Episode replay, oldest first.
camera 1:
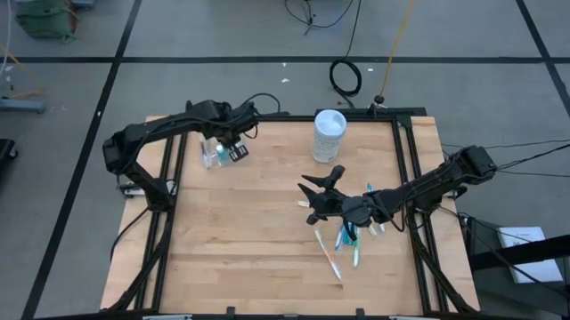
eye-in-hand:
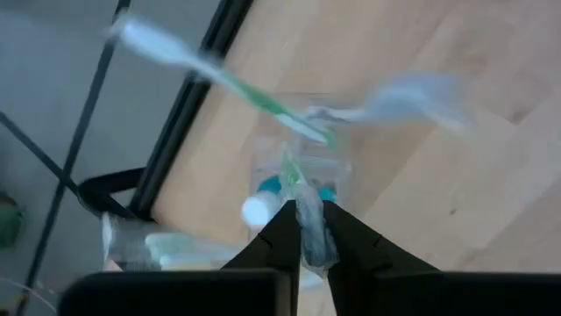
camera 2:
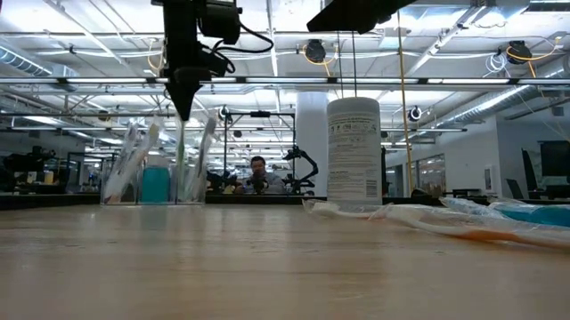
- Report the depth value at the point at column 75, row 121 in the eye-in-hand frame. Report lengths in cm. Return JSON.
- {"estimate_cm": 160.9}
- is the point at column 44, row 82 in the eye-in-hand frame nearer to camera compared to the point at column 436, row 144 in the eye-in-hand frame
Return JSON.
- {"estimate": false}
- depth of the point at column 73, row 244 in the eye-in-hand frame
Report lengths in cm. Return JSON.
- {"estimate_cm": 182.6}
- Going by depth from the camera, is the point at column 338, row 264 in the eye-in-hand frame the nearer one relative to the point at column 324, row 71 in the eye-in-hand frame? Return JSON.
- {"estimate": true}
